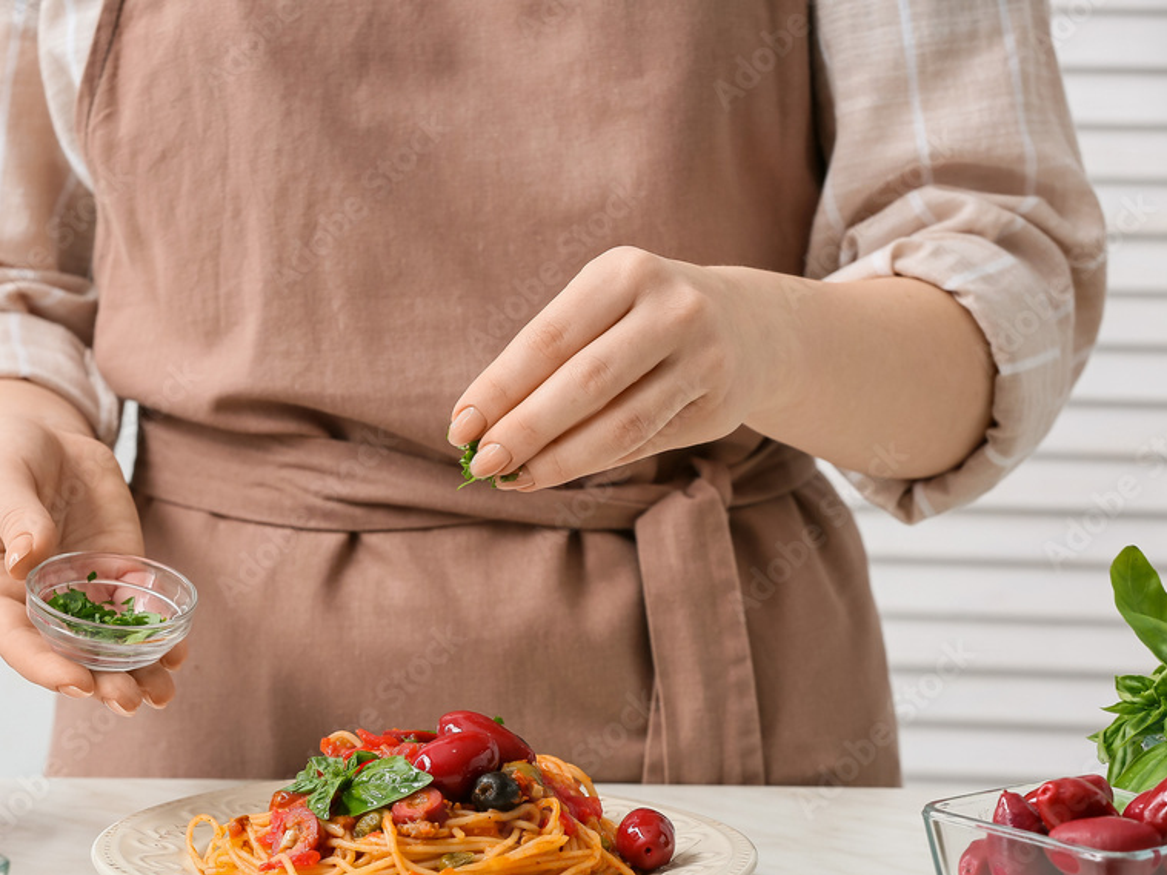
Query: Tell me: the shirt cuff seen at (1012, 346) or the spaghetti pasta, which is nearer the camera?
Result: It's the spaghetti pasta.
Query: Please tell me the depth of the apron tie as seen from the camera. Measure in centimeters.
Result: Roughly 108.7 cm from the viewpoint.
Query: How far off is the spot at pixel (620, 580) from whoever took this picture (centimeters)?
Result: About 108.9 cm from the camera.
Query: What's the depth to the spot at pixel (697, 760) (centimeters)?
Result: Around 108.4 cm.
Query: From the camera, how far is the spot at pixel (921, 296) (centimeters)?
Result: Around 103.6 cm.
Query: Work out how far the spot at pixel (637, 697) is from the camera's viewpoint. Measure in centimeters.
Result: The camera is 109.7 cm from the spot at pixel (637, 697).
